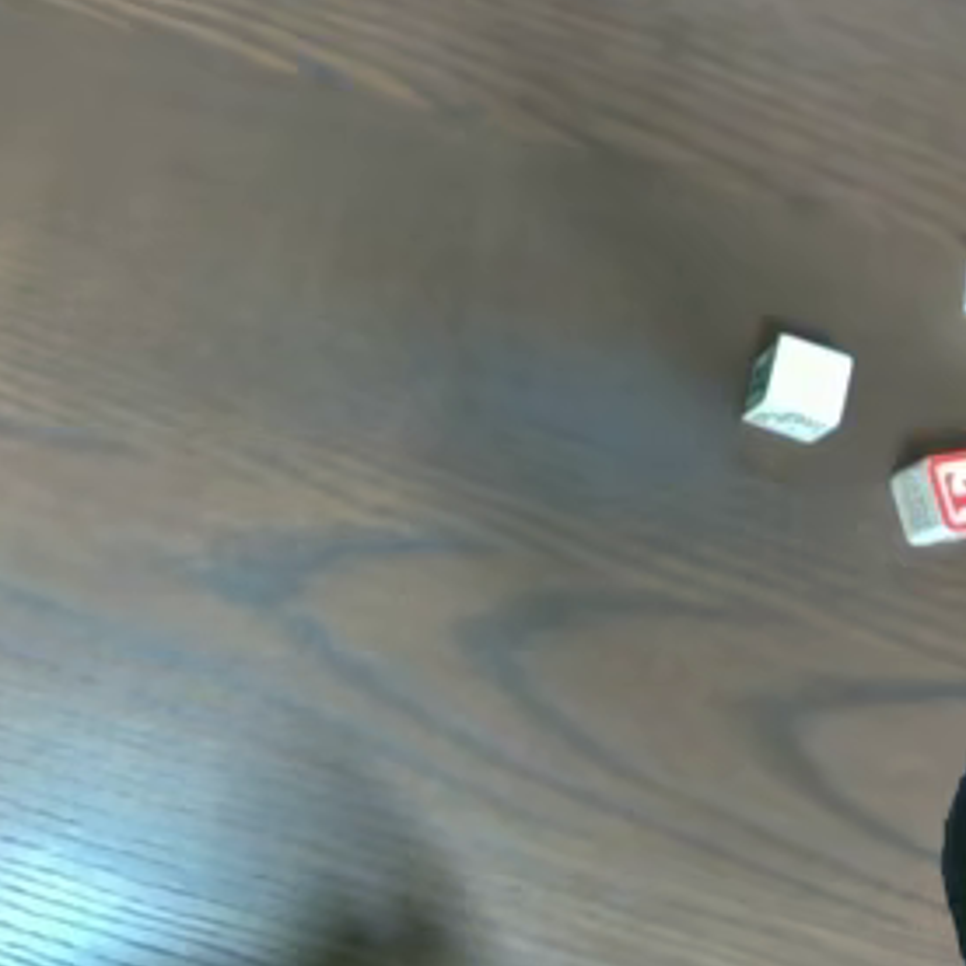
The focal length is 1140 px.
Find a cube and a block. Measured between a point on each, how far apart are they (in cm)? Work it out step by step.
Cube: pixel (803, 372), depth ≈ 44.4 cm
Block: pixel (950, 488), depth ≈ 43.5 cm
Gap across the image ≈ 7.0 cm
Depth gap = 44.4 - 43.5 = 0.9 cm
Distance = sqrt(gap across the image^2 + depth gap^2) = sqrt(7.0^2 + 0.9^2) = 7.1 cm
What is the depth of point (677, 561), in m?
0.448
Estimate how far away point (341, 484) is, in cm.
44.7
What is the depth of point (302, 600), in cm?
43.2
